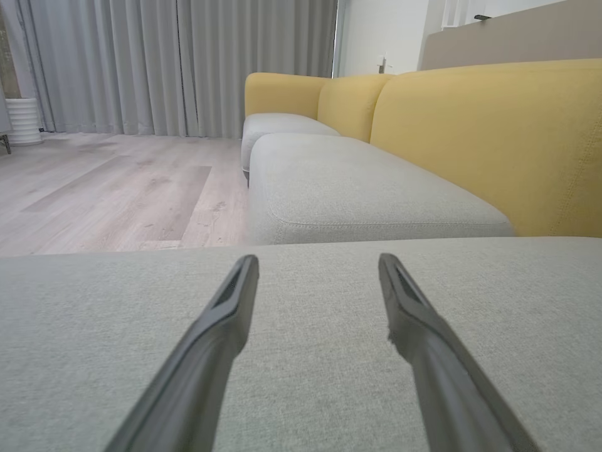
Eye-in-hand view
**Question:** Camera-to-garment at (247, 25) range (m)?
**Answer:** No garment visible.

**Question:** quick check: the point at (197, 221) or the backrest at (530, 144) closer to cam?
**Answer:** The backrest at (530, 144).

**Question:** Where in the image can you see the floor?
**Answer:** (73, 189)

